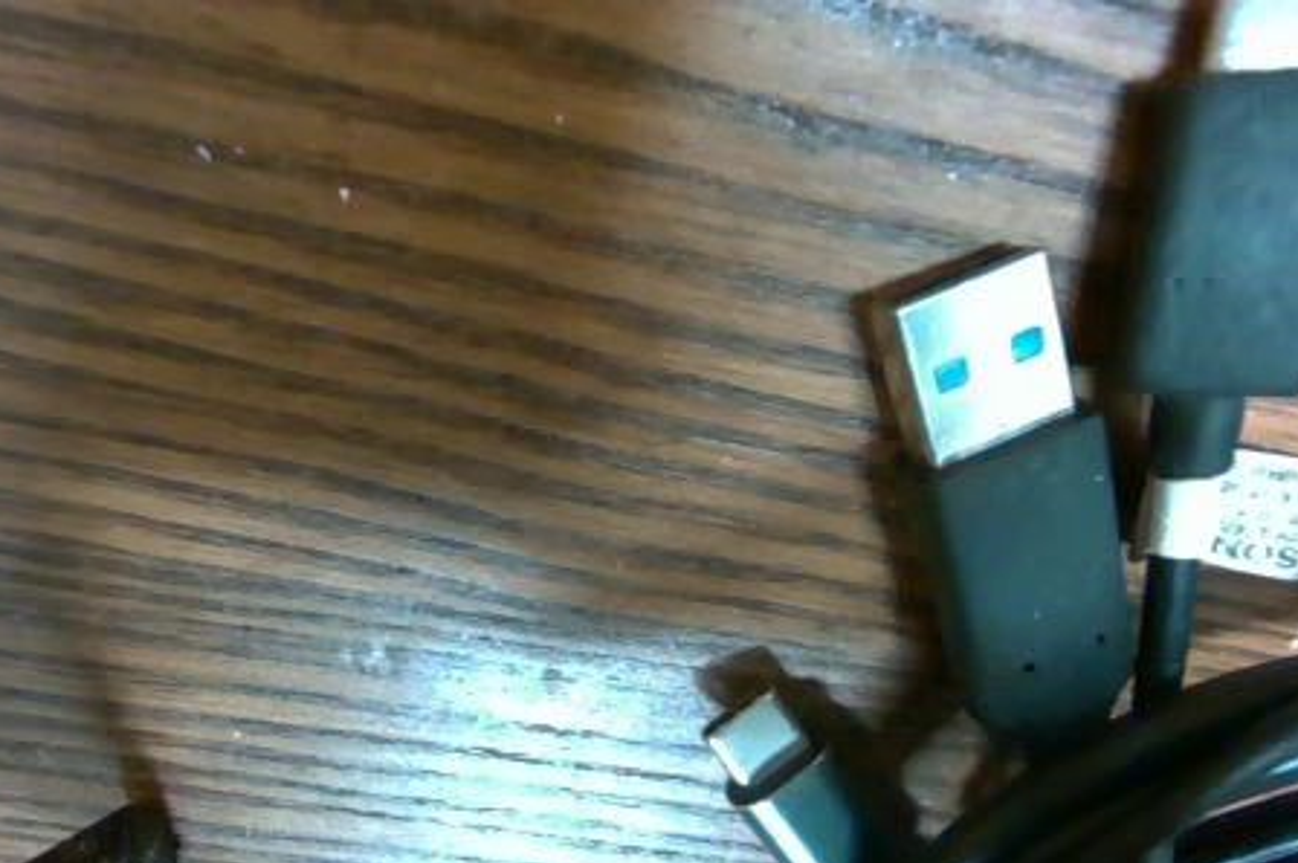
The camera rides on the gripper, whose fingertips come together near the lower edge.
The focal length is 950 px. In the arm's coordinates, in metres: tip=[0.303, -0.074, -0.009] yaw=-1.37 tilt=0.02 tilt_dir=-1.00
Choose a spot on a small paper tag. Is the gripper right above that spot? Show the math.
Small paper tag: at (1276, 531)
Going straight down, the gripper lands at: (564, 841)
Gap right in the picture: about 0.057 m
Gap up in the picture: about 0.038 m
Picture right, in the arm's axes = (cos(yaw), sin(yaw)) = (cos(-1.37), sin(-1.37)) = (0.199, -0.980)
Picture up, in the arm's axes = (-sin(yaw), cos(yaw)) = (0.980, 0.199)
Move = gap right * picture right + gap up * picture up = 0.057 * (0.199, -0.980) + 0.038 * (0.980, 0.199) = (0.049, -0.048) m
New position = tip + move = (0.303, -0.074) + (0.049, -0.048) = (0.352, -0.122) m
Distance to move = sqrt(0.049^2 + (-0.048)^2) = 0.069 m
Lined up (within 0.02 m)? 0.069 >= 0.02, so no
